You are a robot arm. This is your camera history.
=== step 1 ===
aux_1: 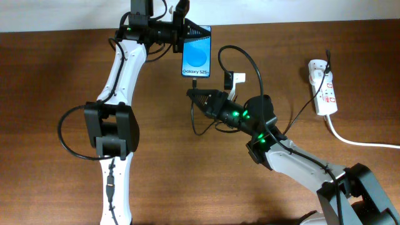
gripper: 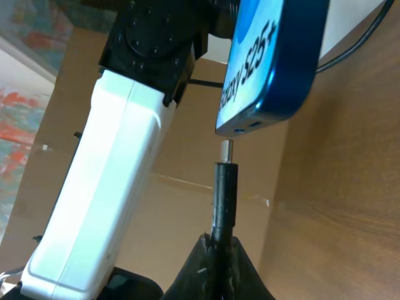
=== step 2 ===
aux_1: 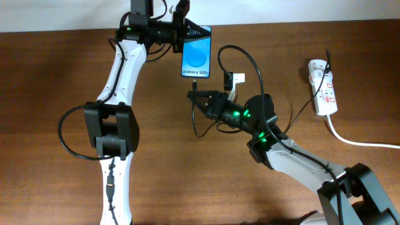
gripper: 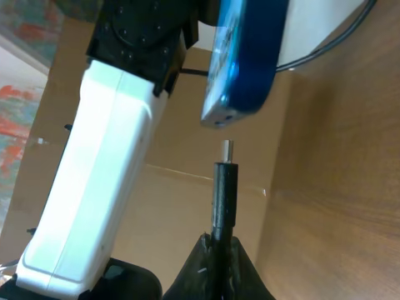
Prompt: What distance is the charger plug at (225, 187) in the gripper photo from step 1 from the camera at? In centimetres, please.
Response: 9.3 centimeters.

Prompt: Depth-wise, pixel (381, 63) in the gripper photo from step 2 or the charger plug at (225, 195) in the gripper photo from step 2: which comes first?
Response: The charger plug at (225, 195) in the gripper photo from step 2.

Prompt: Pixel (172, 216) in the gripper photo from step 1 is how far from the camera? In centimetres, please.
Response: 83.1 centimeters.

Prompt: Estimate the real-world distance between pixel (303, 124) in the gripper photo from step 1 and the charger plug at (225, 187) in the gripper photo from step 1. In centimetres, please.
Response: 70.6 centimeters.

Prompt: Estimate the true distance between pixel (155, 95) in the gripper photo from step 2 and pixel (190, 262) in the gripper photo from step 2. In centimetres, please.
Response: 15.3 centimeters.

